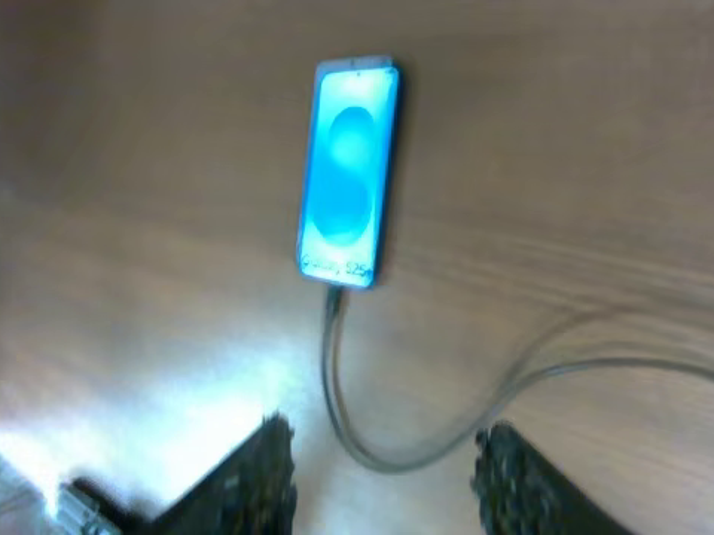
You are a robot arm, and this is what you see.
Prompt: Give me the range from the camera to the surface at 386,324. Reply in plain English.
Response: Depth: 35.0 cm.

Prompt: Which is at less depth: the surface at 505,464 or the surface at 362,345? Reply in plain English.
Response: The surface at 505,464 is nearer.

Prompt: Find the depth of the surface at 499,60. Reply in plain English.
Response: Close to 30.2 cm.

